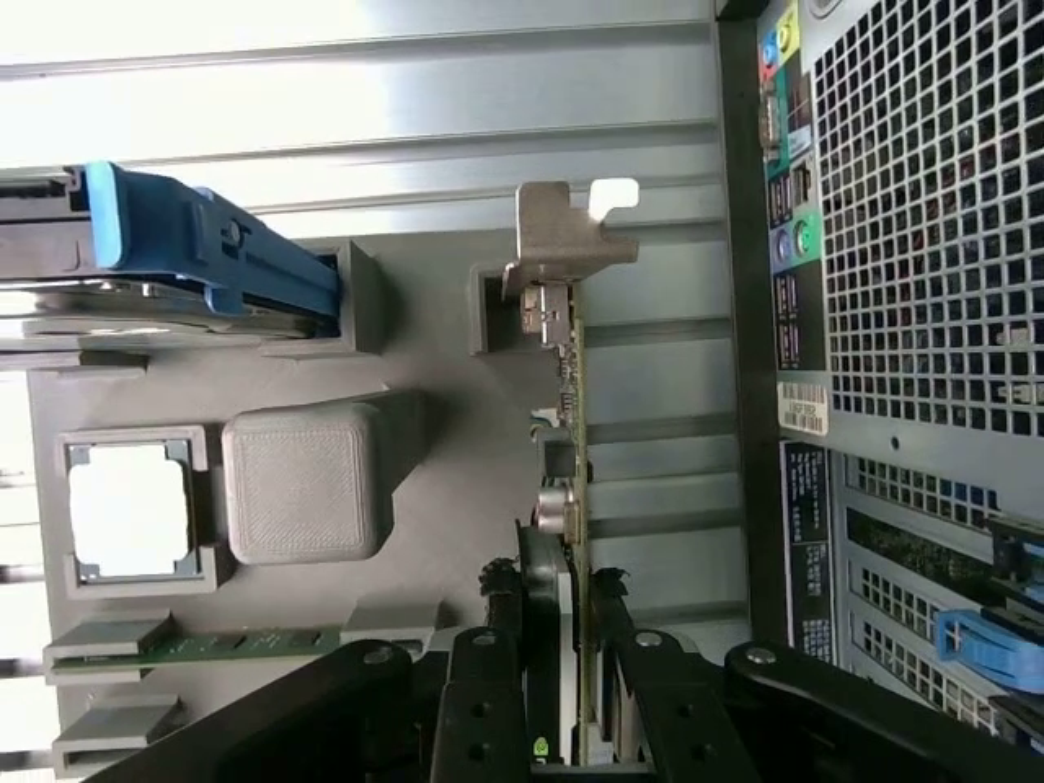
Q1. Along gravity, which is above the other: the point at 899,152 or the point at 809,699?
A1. the point at 809,699

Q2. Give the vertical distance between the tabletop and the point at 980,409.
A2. 120 mm

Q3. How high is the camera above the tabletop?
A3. 261 mm

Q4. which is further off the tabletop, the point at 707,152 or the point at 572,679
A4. the point at 572,679

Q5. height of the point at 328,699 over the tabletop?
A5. 173 mm

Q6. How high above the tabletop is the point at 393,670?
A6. 165 mm

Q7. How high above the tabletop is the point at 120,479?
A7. 17 mm

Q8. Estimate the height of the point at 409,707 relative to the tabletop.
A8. 162 mm

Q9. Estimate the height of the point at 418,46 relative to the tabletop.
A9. 0 mm

